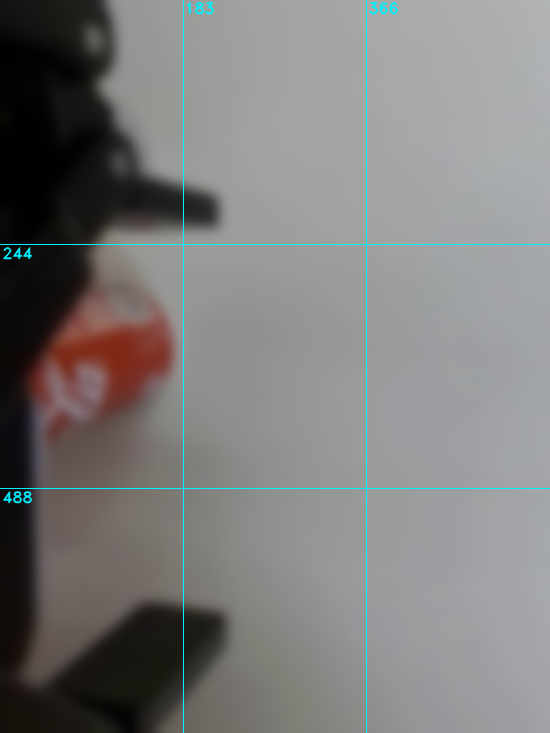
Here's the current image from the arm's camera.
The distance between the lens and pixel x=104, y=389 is 27.2 cm.
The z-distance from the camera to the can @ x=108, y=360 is 27.3 cm.
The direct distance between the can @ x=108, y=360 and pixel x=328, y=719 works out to 18.5 cm.
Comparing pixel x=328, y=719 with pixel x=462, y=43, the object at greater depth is pixel x=328, y=719.
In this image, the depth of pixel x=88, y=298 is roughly 28.5 cm.
